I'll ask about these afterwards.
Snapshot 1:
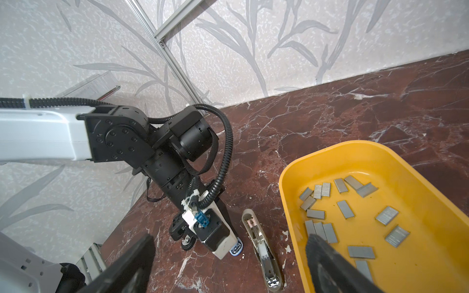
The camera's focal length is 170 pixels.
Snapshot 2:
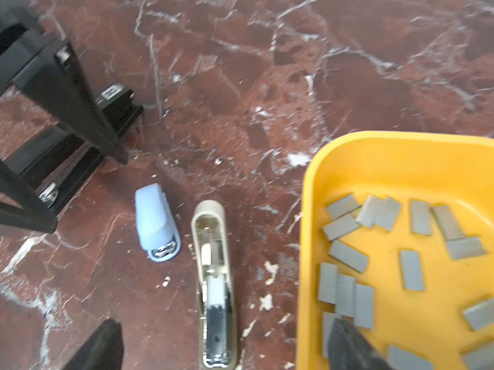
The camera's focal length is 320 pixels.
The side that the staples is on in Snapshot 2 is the right.
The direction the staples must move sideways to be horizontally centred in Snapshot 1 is left.
